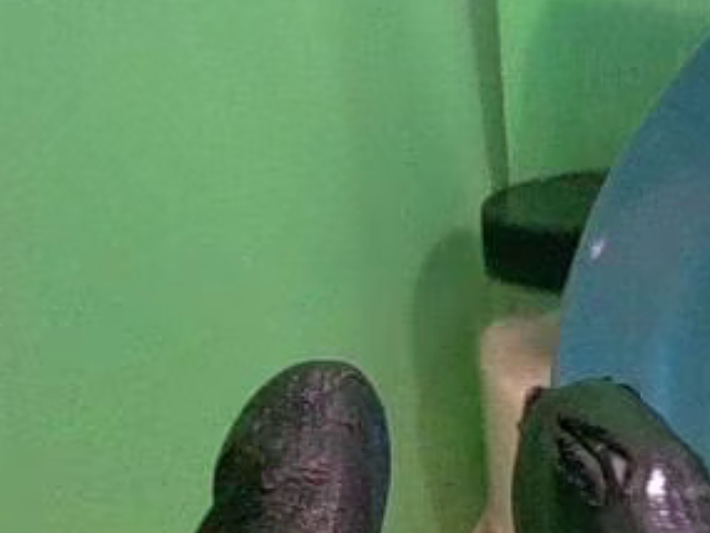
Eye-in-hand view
Input: How far is the surface at [93, 205] from me, looking through this camera?
A) 29.6 centimeters B) 13.8 centimeters
Output: A
Input: I want to know how far the surface at [678, 135] is from the camera.
A) 14.5 centimeters B) 23.7 centimeters
Output: B
Input: Estimate the distance between the camera and the surface at [419, 11].
A) 45.8 centimeters B) 22.6 centimeters
Output: A
Input: How far does the camera sit from the surface at [300, 392]?
A) 4.7 centimeters B) 9.4 centimeters
Output: B
Input: From where this photo was taken, how far away is the surface at [110, 135]?
A) 30.2 centimeters B) 46.0 centimeters C) 19.9 centimeters
Output: A
